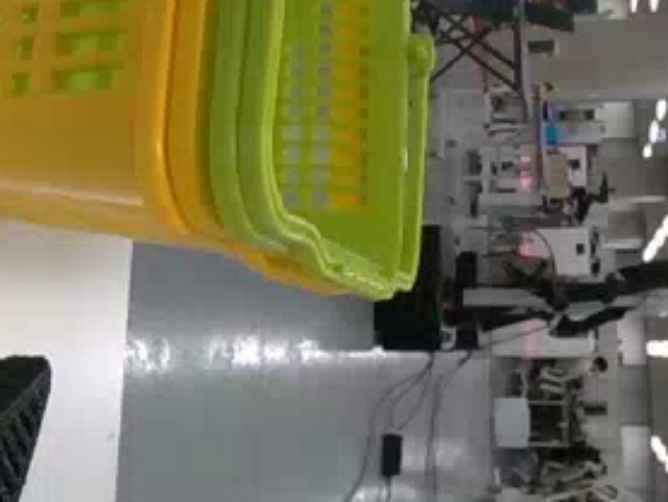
If I'm looking through this camera, how far away is the spot at pixel (x=420, y=387)? Round it. -> About 5.8 meters.
Give the depth of the spot at pixel (x=348, y=312) relative to the camera. Round it. -> About 4.1 meters.
What distance separates the spot at pixel (x=645, y=380) from the spot at pixel (x=473, y=13)? Round it. -> About 5.2 meters.
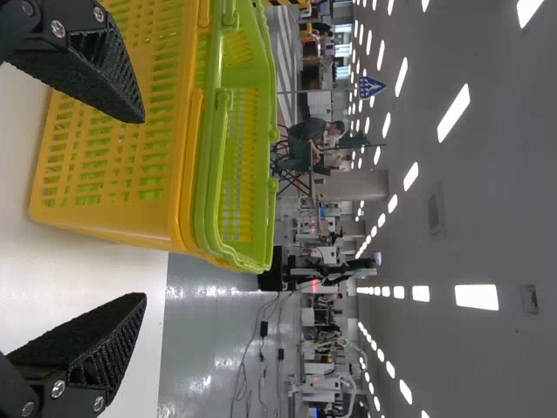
If I'm looking through this camera, how far away is the spot at pixel (x=498, y=140)? Round it. -> About 3.5 meters.
Give the depth of the spot at pixel (x=157, y=154) relative to the camera. Round it. -> About 0.3 meters.
What distance separates the spot at pixel (x=222, y=294) from the spot at pixel (x=454, y=284)? Round it. -> About 3.4 meters.
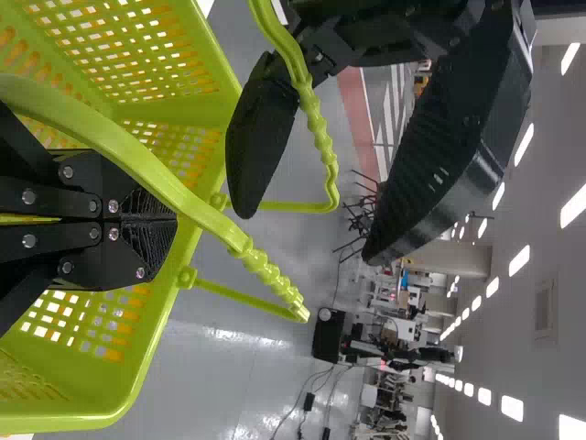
If I'm looking through this camera, how far away is the spot at pixel (x=363, y=379)? Round it. -> About 8.4 meters.
Give the depth of the spot at pixel (x=49, y=319) relative to the camera. Round it. -> About 0.3 meters.
What distance separates the spot at pixel (x=386, y=88) from the spot at pixel (x=218, y=269)? Round it. -> About 5.9 meters.
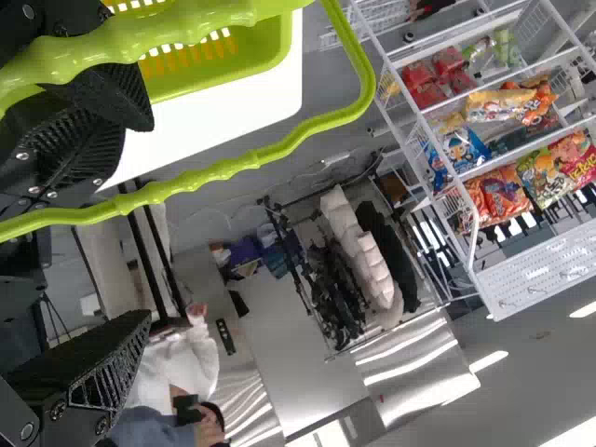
If I'm looking through this camera, how far away is the spot at pixel (x=362, y=334)? Round it. -> About 3.3 meters.
Give the depth of the spot at pixel (x=352, y=332) relative to the camera. Round it. -> About 3.1 meters.
What distance separates the spot at pixel (x=214, y=121) from the spot at pixel (x=397, y=212)? Round it. -> About 3.4 meters.
